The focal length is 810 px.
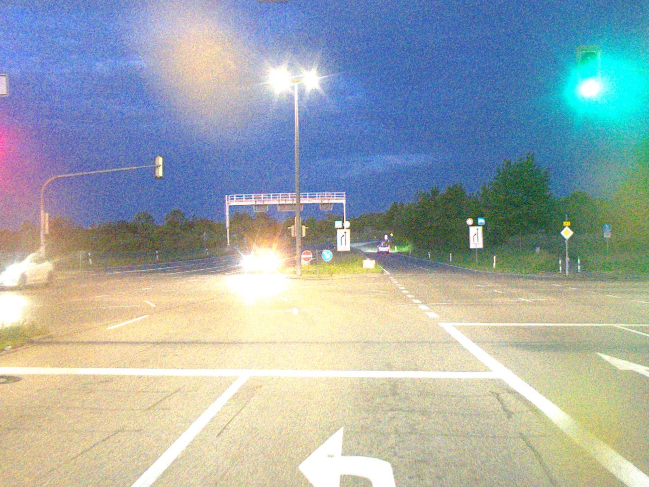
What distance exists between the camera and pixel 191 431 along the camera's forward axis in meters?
7.12

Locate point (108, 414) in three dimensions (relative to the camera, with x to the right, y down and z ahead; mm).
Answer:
(-2080, 1581, 7979)

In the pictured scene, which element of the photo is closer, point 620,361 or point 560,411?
point 560,411

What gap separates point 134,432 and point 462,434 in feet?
9.28

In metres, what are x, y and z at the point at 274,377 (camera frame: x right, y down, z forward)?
(-0.62, 1.59, 10.14)

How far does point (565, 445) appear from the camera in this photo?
6.52 metres

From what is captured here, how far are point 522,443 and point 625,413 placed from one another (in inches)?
70.4

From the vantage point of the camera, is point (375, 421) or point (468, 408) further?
point (468, 408)

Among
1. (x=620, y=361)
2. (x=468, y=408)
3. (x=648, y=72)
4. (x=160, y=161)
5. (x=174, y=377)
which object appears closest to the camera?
(x=468, y=408)

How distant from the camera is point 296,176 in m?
48.3

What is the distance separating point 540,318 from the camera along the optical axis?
1927cm

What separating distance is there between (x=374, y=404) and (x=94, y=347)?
6596 mm

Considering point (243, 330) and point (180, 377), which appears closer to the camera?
point (180, 377)

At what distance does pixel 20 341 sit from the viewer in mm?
13428

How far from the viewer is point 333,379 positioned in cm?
994

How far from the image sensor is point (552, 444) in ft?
21.7

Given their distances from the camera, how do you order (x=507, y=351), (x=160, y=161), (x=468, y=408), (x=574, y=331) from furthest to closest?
1. (x=160, y=161)
2. (x=574, y=331)
3. (x=507, y=351)
4. (x=468, y=408)

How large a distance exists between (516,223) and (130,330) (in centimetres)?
6224

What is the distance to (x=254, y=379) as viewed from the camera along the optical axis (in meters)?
10.00

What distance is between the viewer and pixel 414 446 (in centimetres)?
658

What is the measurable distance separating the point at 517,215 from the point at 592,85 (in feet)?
176

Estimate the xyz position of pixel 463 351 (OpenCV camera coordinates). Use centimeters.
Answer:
(224, 165, 1294)

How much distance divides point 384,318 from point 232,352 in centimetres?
719
